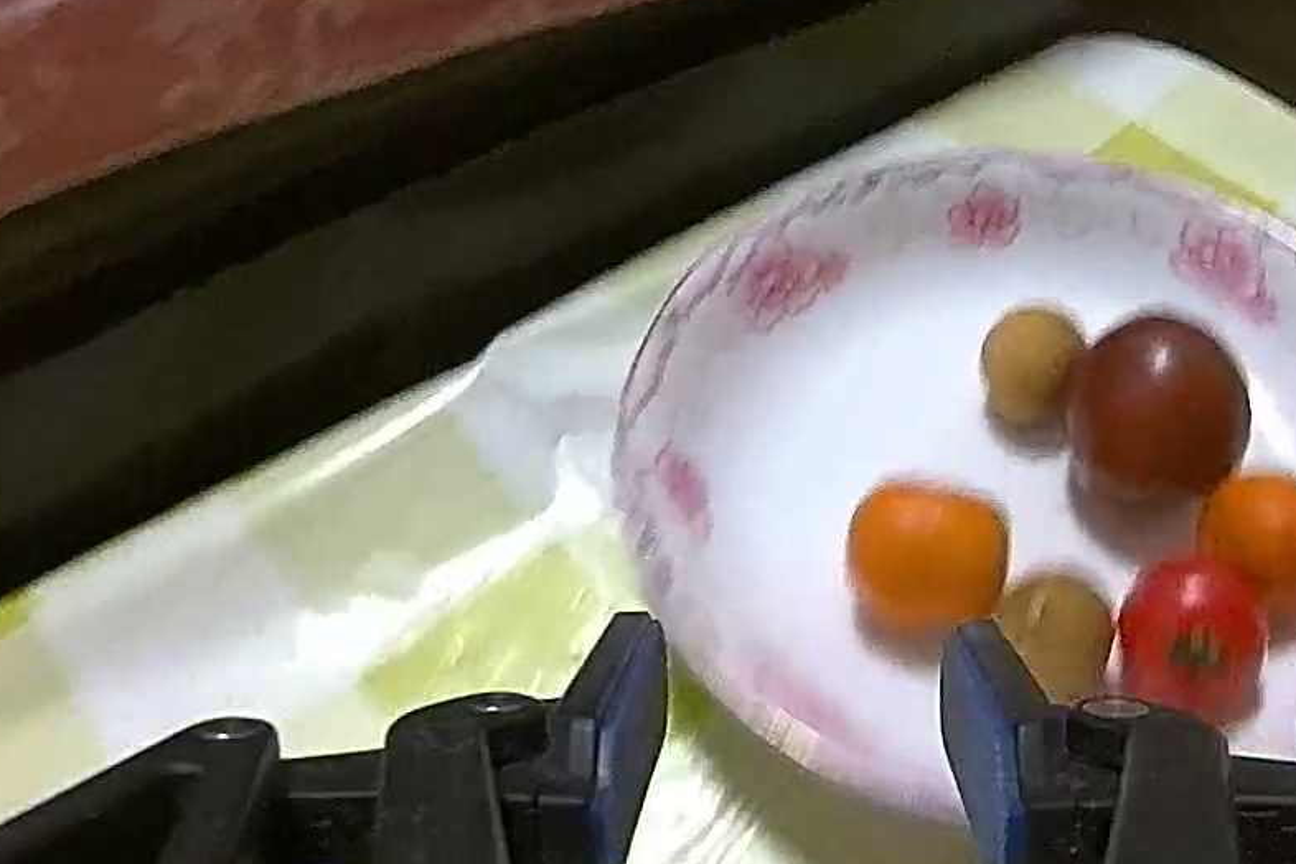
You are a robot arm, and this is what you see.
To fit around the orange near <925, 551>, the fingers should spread 3.1 cm.
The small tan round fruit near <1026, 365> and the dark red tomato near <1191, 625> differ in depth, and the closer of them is the dark red tomato.
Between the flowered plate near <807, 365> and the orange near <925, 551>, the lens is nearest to the orange.
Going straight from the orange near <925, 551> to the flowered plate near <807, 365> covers 7.2 cm.
